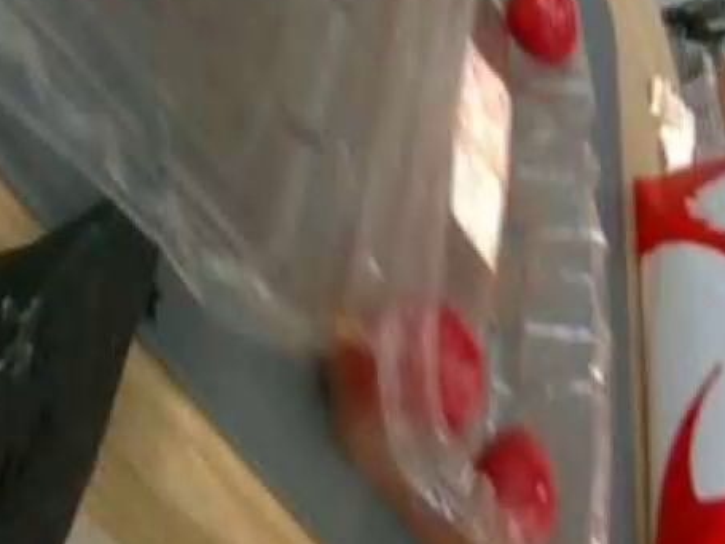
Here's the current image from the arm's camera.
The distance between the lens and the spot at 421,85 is 0.200 m.
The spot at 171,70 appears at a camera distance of 0.130 m.
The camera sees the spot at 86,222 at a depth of 0.104 m.
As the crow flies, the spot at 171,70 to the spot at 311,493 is 0.061 m.
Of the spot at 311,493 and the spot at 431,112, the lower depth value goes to the spot at 311,493.
